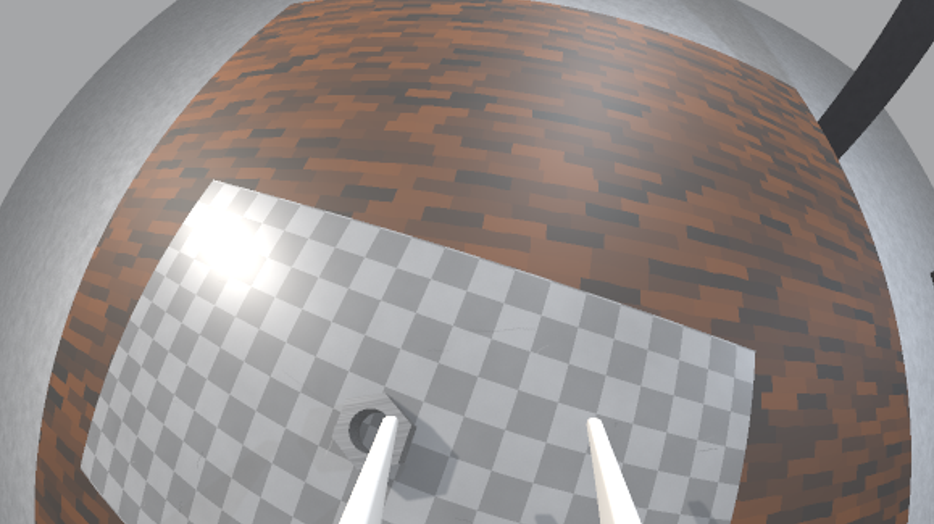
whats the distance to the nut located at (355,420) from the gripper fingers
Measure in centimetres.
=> approx 8.6 cm
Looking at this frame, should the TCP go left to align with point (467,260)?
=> yes
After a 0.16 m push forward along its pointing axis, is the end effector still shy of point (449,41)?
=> yes
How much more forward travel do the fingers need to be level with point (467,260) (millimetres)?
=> Roughly 124 mm.
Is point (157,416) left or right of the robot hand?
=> left
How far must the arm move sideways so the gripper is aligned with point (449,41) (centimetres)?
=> Approximately 5.4 cm left.
